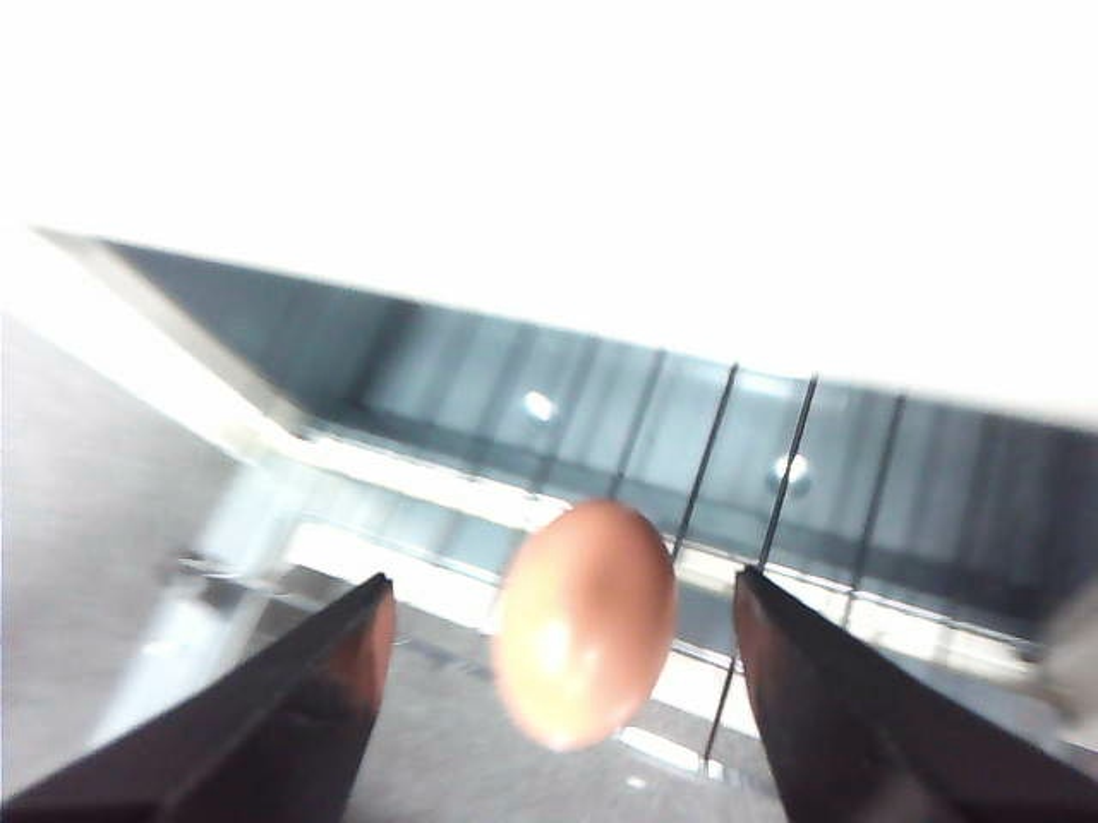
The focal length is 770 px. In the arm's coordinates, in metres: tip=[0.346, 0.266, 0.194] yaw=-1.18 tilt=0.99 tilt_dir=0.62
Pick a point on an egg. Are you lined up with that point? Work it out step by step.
Egg: at (580, 643)
Going straight down, the gripper lands at: (723, 764)
Offset right in the picture ≈ -0.015 m
Offset up in the picture ≈ 0.009 m
Picture right, in the arm's axes = (cos(yaw), sin(yaw)) = (cos(-1.18), sin(-1.18)) = (0.381, -0.925)
Picture up, in the arm's axes = (-sin(yaw), cos(yaw)) = (0.925, 0.381)
Move = offset right × picture right + offset up × picture up = -0.015 × (0.381, -0.925) + 0.009 × (0.925, 0.381) = (0.003, 0.017) m
New position = tip + move = (0.346, 0.266) + (0.003, 0.017) = (0.349, 0.283) m
Length of the move = √(0.003² + 0.017²) = 0.017 m
Lined up (within 0.02 m)? 0.017 < 0.02, so yes
